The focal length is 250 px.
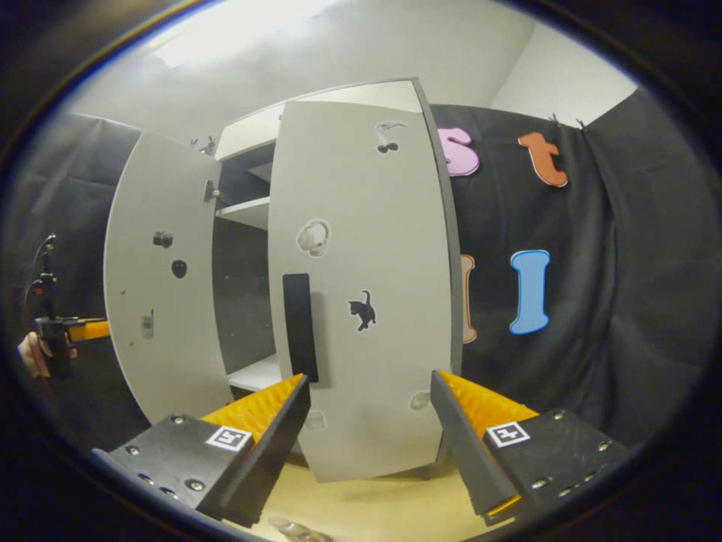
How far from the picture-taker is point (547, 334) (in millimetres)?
608

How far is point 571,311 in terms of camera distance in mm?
586

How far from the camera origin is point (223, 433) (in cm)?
6.2

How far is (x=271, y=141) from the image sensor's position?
446mm

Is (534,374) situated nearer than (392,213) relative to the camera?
No

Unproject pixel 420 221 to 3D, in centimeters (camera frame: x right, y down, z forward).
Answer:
(8.5, -8.1, 33.2)

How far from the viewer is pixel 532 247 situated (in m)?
0.632

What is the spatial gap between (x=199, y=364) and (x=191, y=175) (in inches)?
18.14

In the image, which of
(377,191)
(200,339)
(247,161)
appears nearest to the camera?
(377,191)

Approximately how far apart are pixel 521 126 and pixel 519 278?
719 millimetres

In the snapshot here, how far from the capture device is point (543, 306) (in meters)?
0.618

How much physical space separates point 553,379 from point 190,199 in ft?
4.124

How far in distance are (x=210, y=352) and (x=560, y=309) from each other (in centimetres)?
103.2

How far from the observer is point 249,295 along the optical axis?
603 mm

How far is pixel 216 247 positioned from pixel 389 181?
0.417m

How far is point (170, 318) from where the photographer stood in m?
0.343

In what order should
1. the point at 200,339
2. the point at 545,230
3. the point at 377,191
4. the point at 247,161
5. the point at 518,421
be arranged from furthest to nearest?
the point at 545,230 → the point at 247,161 → the point at 200,339 → the point at 377,191 → the point at 518,421

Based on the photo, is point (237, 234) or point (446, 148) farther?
point (446, 148)

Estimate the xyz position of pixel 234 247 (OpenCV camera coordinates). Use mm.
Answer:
(-322, -70, 549)

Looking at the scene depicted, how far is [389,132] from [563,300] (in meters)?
0.787

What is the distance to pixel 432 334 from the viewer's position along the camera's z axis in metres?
0.326

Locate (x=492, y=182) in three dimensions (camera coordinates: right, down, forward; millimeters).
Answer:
(435, -337, 663)
